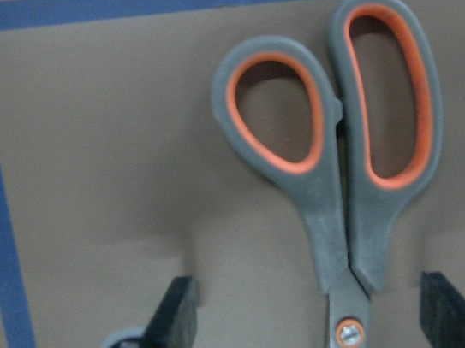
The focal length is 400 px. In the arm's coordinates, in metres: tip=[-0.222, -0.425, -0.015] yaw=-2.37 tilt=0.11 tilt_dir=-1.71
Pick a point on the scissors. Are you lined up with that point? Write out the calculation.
Scissors: pixel (348, 237)
Spot straight below the gripper: (305, 287)
Error right in the picture ≈ 0.015 m
Error up in the picture ≈ 0.024 m
Picture right, in the arm's axes = (cos(yaw), sin(yaw)) = (cos(-2.37), sin(-2.37)) = (-0.717, -0.697)
Picture up, in the arm's axes = (-sin(yaw), cos(yaw)) = (0.697, -0.717)
Move = error right × picture right + error up × picture up = 0.015 × (-0.717, -0.697) + 0.024 × (0.697, -0.717) = (0.006, -0.028) m
Goal = tip + move = (-0.222, -0.425) + (0.006, -0.028) = (-0.216, -0.453) m
Distance to move = √(0.006² + (-0.028)²) = 0.029 m
Lined up (within 0.02 m)? 0.029 ≥ 0.02, so no
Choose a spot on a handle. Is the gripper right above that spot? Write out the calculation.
Handle: pixel (378, 198)
Spot straight below the gripper: (305, 287)
Error right in the picture ≈ 0.024 m
Error up in the picture ≈ 0.038 m
Picture right, in the arm's axes = (cos(yaw), sin(yaw)) = (cos(-2.37), sin(-2.37)) = (-0.717, -0.697)
Picture up, in the arm's axes = (-sin(yaw), cos(yaw)) = (0.697, -0.717)
Move = error right × picture right + error up × picture up = 0.024 × (-0.717, -0.697) + 0.038 × (0.697, -0.717) = (0.009, -0.044) m
Goal = tip + move = (-0.222, -0.425) + (0.009, -0.044) = (-0.213, -0.469) m
Distance to move = √(0.009² + (-0.044)²) = 0.045 m
Lined up (within 0.02 m)? 0.045 ≥ 0.02, so no
